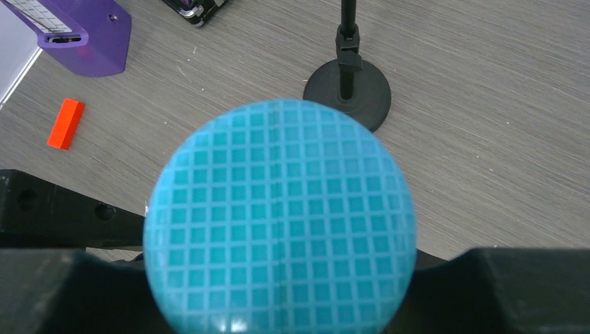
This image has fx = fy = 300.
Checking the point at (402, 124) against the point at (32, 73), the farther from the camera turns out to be the point at (32, 73).
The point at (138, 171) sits 0.427 meters from the camera.
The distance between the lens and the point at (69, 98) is 0.465 meters.
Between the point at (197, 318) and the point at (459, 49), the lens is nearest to the point at (197, 318).
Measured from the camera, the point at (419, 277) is 0.032 meters away.
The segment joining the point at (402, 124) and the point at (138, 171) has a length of 0.369 meters.
